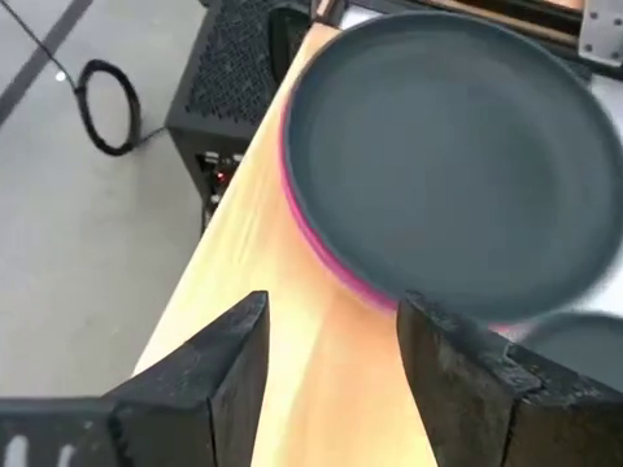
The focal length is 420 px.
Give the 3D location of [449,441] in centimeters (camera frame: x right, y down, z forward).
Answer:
(2.7, 4.1, 8.3)

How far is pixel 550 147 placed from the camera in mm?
217

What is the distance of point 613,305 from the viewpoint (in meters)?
0.385

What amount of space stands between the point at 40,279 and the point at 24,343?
0.172 m

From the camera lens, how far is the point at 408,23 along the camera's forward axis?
215 mm

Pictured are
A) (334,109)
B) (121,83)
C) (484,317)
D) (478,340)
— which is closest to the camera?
(478,340)

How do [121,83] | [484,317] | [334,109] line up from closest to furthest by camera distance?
[484,317] < [334,109] < [121,83]

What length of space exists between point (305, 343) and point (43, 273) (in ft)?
3.896

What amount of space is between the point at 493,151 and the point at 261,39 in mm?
636

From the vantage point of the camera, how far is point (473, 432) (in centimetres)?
7.2

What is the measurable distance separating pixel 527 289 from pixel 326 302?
0.323ft

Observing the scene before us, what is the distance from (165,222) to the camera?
120.3 cm

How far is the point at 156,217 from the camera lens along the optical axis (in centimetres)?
120.8

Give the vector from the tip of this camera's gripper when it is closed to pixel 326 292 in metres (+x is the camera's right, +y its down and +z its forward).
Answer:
(0.000, 0.012, 0.122)

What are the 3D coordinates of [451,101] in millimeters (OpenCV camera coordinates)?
(73, -69, 221)

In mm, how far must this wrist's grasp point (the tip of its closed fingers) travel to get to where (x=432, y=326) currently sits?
29

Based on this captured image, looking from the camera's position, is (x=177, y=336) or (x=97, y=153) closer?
(x=177, y=336)

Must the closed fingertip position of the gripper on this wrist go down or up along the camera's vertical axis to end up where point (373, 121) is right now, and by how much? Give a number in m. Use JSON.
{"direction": "up", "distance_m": 0.077}

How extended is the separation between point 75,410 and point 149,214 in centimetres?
126.2

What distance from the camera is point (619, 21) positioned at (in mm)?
463

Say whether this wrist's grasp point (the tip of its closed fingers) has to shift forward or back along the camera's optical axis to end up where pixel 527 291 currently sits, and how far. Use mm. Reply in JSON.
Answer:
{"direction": "forward", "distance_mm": 81}

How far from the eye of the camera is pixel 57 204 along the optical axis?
47.96 inches

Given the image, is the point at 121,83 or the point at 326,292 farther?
the point at 121,83

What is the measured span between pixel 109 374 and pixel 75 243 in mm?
385

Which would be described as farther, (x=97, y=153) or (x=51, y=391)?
(x=97, y=153)

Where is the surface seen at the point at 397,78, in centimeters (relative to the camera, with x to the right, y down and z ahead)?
(4.5, -8.0, 21.9)

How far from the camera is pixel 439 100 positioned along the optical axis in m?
0.221
